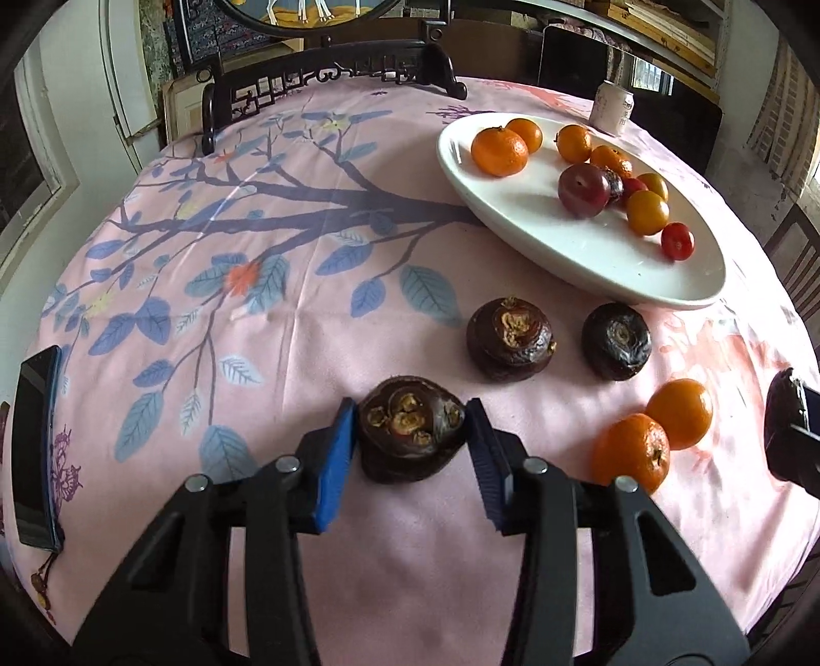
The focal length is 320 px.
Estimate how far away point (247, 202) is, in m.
0.22
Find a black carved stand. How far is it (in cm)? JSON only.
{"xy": [234, 96], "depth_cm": 30.4}
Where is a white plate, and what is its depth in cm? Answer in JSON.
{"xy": [596, 253], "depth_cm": 17.8}
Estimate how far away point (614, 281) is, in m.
0.12
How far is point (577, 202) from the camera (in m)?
0.18
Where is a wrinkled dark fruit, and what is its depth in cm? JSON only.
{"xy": [411, 421], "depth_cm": 10.5}
